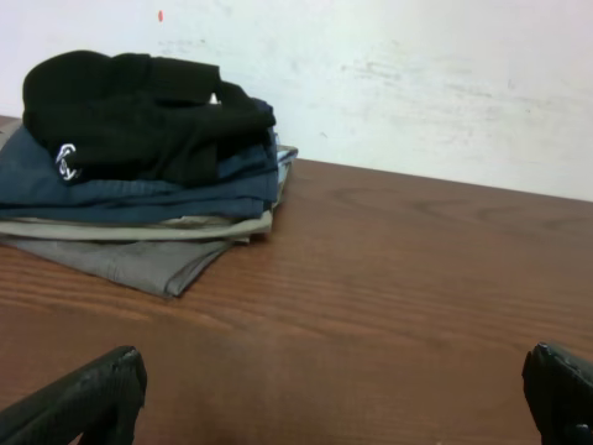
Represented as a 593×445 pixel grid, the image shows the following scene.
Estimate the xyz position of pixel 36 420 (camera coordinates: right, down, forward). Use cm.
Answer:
(-4.0, 3.1, 6.6)

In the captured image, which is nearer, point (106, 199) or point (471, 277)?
point (106, 199)

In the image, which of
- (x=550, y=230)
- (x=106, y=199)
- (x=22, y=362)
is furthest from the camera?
(x=550, y=230)

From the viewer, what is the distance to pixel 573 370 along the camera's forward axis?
7.3 cm

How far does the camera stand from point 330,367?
29.5 centimetres

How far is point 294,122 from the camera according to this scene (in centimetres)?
58.5

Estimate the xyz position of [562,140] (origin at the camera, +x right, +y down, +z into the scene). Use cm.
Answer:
(40.2, -12.4, 56.6)

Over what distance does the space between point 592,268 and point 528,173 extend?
0.200m

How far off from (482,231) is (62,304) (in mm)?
453

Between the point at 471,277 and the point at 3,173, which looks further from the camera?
the point at 471,277

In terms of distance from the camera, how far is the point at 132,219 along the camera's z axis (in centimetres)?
35.3

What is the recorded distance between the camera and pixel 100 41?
0.551m

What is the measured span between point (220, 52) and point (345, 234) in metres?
0.300

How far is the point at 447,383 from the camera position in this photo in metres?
0.292

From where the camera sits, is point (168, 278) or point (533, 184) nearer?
point (168, 278)

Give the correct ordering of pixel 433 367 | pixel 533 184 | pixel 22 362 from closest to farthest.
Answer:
pixel 22 362
pixel 433 367
pixel 533 184

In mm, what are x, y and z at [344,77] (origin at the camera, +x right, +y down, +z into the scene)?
(66, -199, 547)

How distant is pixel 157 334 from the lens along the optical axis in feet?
1.005

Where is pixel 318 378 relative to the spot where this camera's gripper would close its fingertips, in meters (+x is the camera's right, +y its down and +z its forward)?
(0.007, 0.078, 0.191)

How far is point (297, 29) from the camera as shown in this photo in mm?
521

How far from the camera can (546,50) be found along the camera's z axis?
507 millimetres

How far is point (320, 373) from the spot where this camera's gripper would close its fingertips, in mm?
209

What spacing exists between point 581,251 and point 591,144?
7.69 inches

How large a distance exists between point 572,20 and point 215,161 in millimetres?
495

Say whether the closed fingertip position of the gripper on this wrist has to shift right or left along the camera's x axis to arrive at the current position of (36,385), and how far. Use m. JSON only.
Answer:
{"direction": "left", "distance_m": 0.169}

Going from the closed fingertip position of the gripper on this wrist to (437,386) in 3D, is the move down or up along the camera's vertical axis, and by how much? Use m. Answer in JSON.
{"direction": "down", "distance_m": 0.088}

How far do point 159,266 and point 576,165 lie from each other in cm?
61.5
